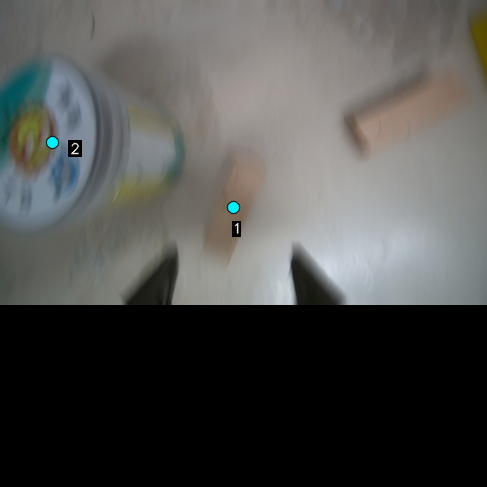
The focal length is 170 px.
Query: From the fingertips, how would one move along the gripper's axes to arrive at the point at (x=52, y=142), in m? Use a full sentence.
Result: The fingertips will meet the point at (x=52, y=142) after a gripper-frame move of 0.087m left, 0.052m up and 0.015m forward.
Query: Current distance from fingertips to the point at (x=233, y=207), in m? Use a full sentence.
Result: The point at (x=233, y=207) sits 0.045m from the gripper's fingertips.
